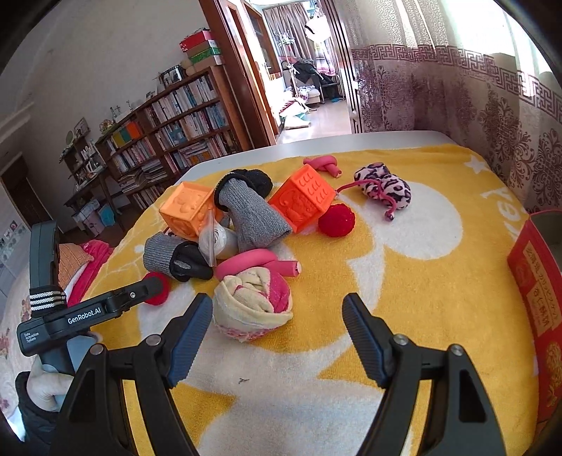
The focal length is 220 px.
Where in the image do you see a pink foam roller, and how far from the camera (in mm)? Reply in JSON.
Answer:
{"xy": [253, 257], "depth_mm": 203}

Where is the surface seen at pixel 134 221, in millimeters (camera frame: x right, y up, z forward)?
(-1622, 200, 2075)

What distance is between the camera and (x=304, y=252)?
9.51 inches

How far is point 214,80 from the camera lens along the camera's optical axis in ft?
3.91

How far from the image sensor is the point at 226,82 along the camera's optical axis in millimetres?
1308

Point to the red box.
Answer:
(537, 284)

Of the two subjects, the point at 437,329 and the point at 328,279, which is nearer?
the point at 437,329

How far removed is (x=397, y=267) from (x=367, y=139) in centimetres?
39.9

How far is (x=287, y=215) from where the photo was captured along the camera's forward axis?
0.25 metres

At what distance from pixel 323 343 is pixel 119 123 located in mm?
2368

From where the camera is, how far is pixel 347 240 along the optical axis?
236 millimetres

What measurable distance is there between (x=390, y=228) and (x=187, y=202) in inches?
9.51

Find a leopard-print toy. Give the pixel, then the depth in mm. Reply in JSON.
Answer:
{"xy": [385, 189], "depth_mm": 240}

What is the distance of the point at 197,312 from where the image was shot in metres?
0.10

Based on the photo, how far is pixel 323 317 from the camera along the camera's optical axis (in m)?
0.18

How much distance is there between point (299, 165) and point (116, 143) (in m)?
2.25

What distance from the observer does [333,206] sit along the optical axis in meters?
0.23

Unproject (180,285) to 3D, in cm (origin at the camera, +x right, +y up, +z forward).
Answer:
(-12.4, -6.0, 25.6)

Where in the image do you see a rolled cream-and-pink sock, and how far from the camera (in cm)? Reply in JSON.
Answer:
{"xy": [253, 303], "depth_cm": 15.4}

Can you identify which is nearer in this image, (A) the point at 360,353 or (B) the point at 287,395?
(A) the point at 360,353

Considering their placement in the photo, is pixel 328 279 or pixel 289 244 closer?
pixel 328 279
